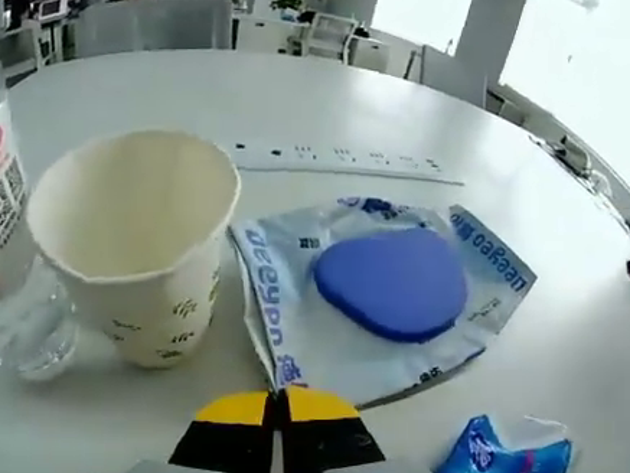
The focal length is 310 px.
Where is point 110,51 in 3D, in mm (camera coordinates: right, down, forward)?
(-523, -516, 567)

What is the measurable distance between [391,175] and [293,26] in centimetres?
294.7

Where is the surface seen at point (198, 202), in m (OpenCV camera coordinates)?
(-0.042, -0.013, 0.104)

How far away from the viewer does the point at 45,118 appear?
0.25 m

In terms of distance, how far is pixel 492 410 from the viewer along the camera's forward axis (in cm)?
13.6

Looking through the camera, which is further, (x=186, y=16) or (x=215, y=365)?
(x=186, y=16)

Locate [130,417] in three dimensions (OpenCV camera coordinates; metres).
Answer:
(-0.074, 0.075, 0.092)

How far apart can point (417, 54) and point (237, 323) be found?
3163mm

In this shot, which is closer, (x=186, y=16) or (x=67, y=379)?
(x=67, y=379)

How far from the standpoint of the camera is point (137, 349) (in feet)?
0.29

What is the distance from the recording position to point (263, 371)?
12.7cm

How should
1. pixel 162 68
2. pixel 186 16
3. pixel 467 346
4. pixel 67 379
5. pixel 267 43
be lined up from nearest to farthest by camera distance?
pixel 67 379 → pixel 467 346 → pixel 162 68 → pixel 186 16 → pixel 267 43

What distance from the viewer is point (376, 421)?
121 mm

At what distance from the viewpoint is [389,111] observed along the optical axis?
482 millimetres

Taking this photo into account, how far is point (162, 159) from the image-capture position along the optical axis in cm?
10.2

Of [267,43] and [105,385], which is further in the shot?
[267,43]

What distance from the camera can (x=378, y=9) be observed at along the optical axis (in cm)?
329.4

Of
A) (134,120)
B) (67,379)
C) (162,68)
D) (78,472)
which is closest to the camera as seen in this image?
(78,472)

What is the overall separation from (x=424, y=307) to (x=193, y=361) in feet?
0.41

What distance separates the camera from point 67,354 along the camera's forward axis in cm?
9.7

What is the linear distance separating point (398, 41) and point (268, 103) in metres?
3.68

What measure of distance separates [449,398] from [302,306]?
9.7cm

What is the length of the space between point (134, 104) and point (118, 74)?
20.2cm
